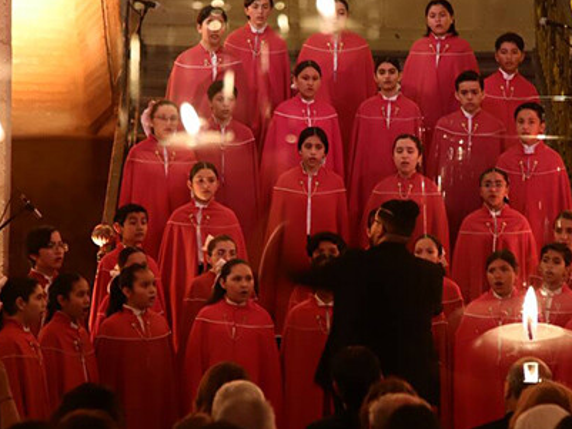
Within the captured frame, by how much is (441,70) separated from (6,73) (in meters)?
3.67

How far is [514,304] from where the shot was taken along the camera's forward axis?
35.1 feet

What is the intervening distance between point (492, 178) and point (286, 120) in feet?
6.11

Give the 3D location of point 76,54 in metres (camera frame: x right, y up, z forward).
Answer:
(-1.79, 1.37, 16.04)

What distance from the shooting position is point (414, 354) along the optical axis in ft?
27.9

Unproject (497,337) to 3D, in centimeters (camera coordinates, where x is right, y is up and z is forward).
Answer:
(120, -70, 1061)

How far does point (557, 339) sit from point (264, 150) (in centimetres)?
347

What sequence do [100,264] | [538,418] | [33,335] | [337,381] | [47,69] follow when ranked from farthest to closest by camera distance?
[47,69]
[100,264]
[33,335]
[337,381]
[538,418]

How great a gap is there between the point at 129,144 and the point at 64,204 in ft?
10.6

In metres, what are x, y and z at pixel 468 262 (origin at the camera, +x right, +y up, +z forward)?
(1.18, -0.31, 12.02)

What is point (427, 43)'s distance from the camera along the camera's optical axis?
45.4 feet

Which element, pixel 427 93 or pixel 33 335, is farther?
pixel 427 93

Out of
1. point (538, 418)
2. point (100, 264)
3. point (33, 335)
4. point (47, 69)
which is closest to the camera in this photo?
point (538, 418)

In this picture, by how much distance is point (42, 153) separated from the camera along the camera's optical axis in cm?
1732

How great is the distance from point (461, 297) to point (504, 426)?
12.8 ft

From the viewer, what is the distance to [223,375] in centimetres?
735

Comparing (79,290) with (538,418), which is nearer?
(538,418)

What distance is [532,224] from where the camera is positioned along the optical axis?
1257 cm

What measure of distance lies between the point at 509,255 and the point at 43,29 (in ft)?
20.4

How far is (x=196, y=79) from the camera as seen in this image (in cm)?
1365

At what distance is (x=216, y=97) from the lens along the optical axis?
1275cm

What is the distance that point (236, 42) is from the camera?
13936mm

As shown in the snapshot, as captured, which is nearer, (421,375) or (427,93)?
(421,375)
